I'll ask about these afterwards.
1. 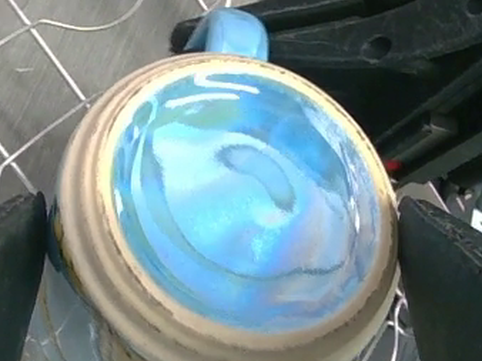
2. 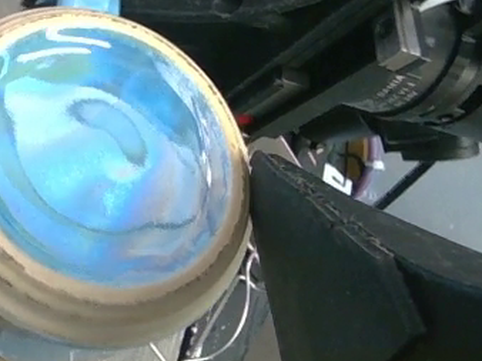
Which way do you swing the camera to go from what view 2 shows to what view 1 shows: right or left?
left
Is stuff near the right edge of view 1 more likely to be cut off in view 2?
no
